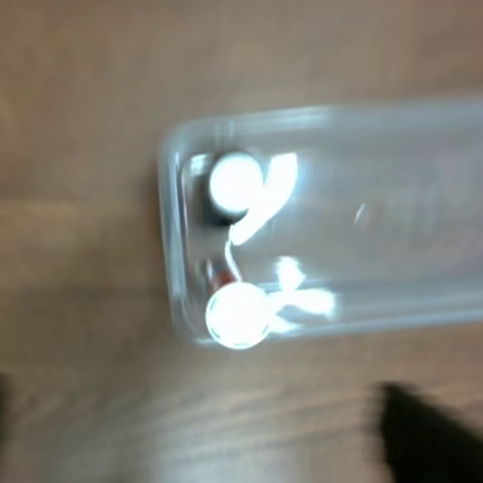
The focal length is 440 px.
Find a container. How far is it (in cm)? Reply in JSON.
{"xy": [428, 215], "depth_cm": 35.4}
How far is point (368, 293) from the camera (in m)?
0.36
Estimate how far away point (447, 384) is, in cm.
36.4
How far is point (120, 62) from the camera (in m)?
0.34
